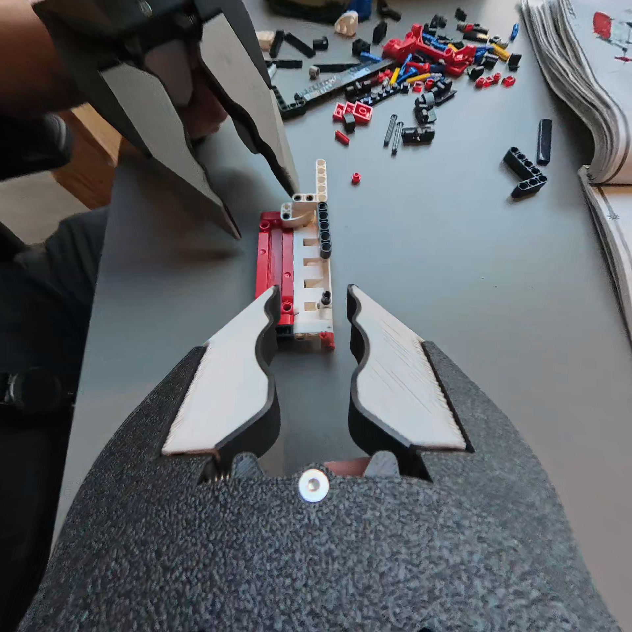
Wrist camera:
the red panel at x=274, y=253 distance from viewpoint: 18.2 cm
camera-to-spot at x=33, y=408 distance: 16.6 cm
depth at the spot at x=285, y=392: 15.5 cm
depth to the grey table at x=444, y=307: 16.9 cm
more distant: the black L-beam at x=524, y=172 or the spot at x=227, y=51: the black L-beam at x=524, y=172
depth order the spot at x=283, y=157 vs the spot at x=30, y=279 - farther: the spot at x=30, y=279
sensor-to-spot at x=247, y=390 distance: 7.6 cm
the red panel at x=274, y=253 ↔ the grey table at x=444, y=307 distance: 11.8 cm
